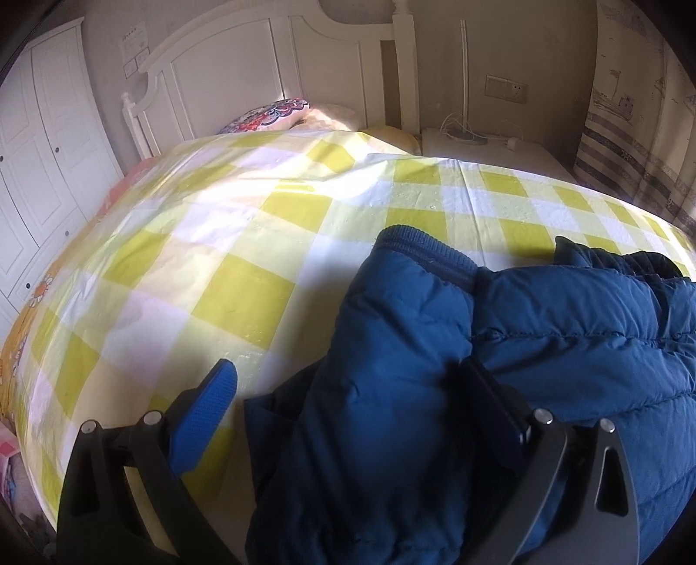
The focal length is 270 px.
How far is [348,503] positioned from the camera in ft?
0.224

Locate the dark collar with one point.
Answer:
(609, 256)

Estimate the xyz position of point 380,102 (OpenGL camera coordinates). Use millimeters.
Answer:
(126, 678, -821)

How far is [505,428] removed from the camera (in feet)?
0.216

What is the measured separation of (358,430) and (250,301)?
12.1 cm

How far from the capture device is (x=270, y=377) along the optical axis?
154 millimetres

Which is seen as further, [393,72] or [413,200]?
[393,72]

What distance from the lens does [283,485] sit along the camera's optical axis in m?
0.079

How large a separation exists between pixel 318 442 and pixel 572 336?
4.95 inches

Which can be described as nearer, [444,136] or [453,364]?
[453,364]

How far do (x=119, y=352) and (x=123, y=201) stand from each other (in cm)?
27.9

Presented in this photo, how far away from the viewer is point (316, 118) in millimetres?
752

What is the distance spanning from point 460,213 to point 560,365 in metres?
0.189

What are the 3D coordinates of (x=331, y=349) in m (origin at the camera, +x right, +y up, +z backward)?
(-0.007, -0.027, -0.113)

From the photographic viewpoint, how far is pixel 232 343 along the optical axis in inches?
6.12

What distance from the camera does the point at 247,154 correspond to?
27.1 centimetres

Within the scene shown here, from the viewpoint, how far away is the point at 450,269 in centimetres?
13.6

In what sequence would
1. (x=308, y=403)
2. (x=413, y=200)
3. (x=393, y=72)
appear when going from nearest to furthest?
(x=308, y=403)
(x=413, y=200)
(x=393, y=72)

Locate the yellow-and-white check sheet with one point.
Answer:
(243, 243)

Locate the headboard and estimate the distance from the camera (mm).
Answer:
(269,74), 783 mm
